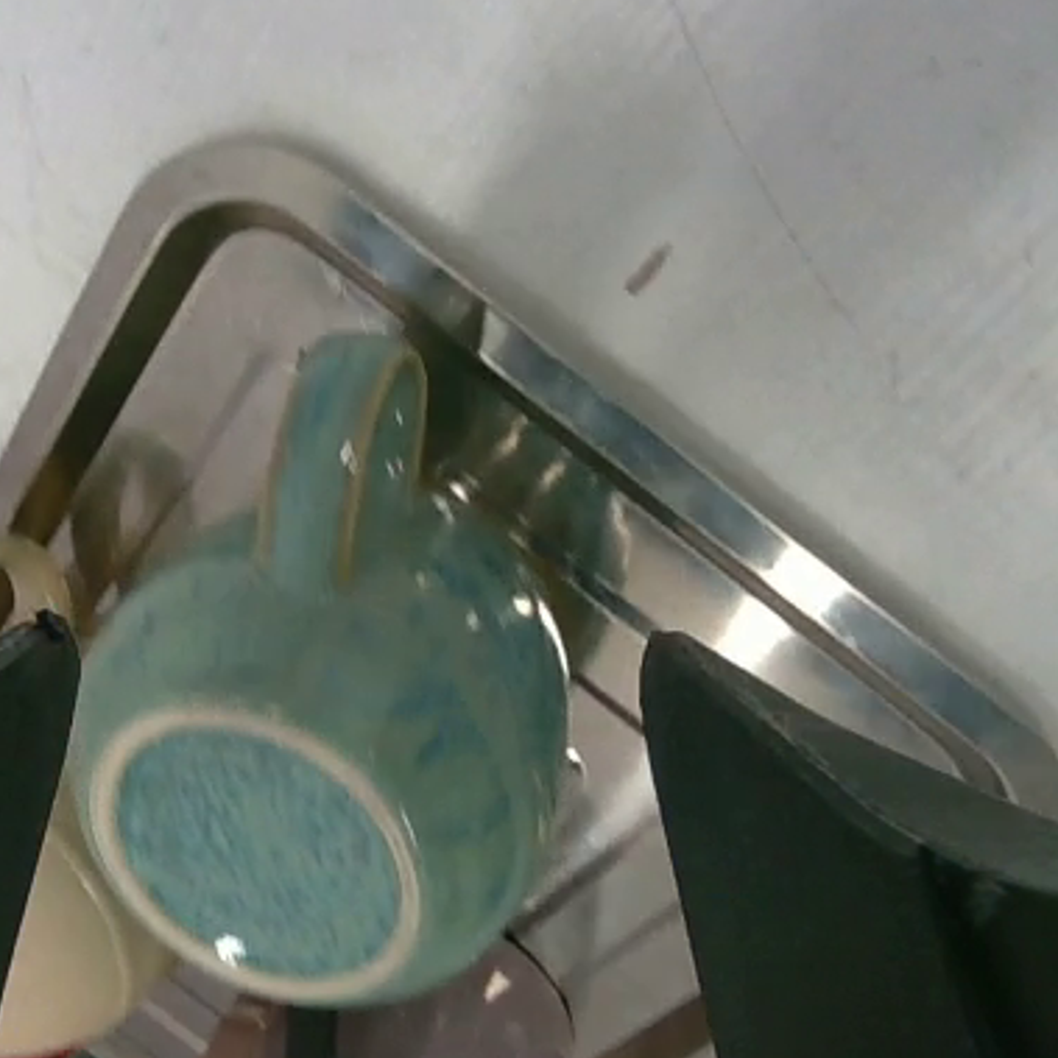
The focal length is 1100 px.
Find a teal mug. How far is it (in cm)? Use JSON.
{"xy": [322, 724], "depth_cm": 19.4}
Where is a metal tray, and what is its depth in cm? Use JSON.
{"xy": [241, 255], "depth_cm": 25.3}
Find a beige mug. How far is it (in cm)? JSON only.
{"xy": [87, 961], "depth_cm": 25.6}
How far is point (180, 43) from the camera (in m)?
0.237
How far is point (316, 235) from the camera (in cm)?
23.9
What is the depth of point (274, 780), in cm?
20.5
